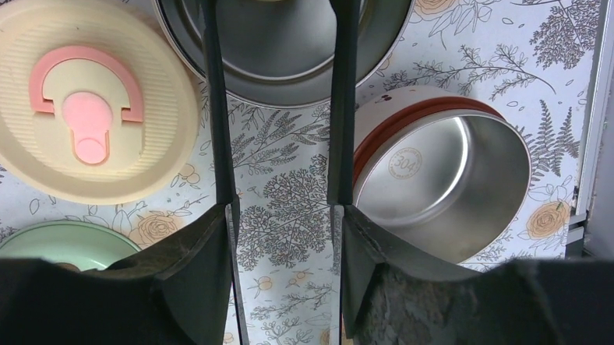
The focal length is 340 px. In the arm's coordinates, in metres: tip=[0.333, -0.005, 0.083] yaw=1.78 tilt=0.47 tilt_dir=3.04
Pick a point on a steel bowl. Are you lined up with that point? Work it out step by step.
Steel bowl: pixel (442, 166)
Going straight down, the gripper lands at: (266, 139)
Gap right in the picture ≈ 0.126 m
Gap up in the picture ≈ -0.025 m
Picture right, in the arm's axes = (cos(yaw), sin(yaw)) = (cos(1.78), sin(1.78)) = (-0.208, 0.978)
Picture up, in the arm's axes = (-sin(yaw), cos(yaw)) = (-0.978, -0.208)
Move = gap right · picture right + gap up · picture up = 0.126 · (-0.208, 0.978) + (-0.025) · (-0.978, -0.208) = (-0.002, 0.128) m
Goal = tip + move = (0.333, -0.005) + (-0.002, 0.128) = (0.331, 0.123) m
Length of the move = √((-0.002)² + 0.128²) = 0.128 m
Lined up (within 0.02 m)? 0.128 ≥ 0.02, so no
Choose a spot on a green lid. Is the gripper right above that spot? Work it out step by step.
Green lid: pixel (78, 244)
Going straight down, the gripper lands at: (266, 139)
Gap right in the picture ≈ -0.124 m
Gap up in the picture ≈ -0.056 m
Picture right, in the arm's axes = (cos(yaw), sin(yaw)) = (cos(1.78), sin(1.78)) = (-0.208, 0.978)
Picture up, in the arm's axes = (-sin(yaw), cos(yaw)) = (-0.978, -0.208)
Move = gap right · picture right + gap up · picture up = -0.124 · (-0.208, 0.978) + (-0.056) · (-0.978, -0.208) = (0.081, -0.110) m
Goal = tip + move = (0.333, -0.005) + (0.081, -0.110) = (0.414, -0.115) m
Length of the move = √(0.081² + (-0.110)²) = 0.137 m
Lined up (within 0.02 m)? 0.137 ≥ 0.02, so no
